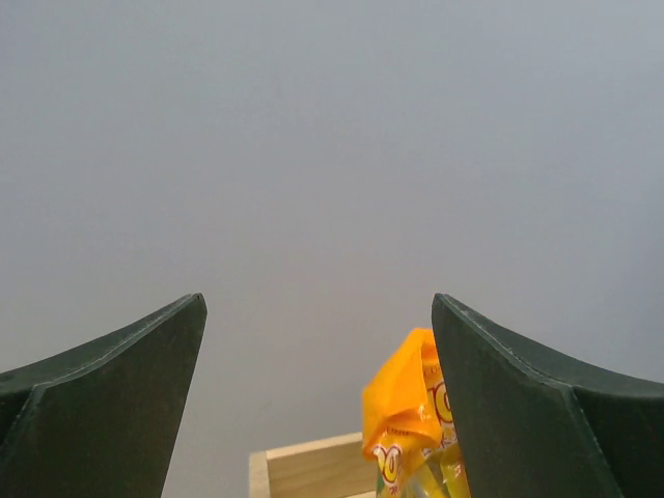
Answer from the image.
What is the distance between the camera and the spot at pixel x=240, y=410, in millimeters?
425 millimeters

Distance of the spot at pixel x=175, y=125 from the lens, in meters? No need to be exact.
0.36 meters

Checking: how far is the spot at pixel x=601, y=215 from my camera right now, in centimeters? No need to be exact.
51 centimeters

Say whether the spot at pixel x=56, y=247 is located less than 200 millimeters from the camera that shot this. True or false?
False

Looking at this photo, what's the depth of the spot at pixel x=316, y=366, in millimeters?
439 millimeters

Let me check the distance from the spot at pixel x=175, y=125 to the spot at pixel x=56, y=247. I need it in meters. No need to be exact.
0.15 meters

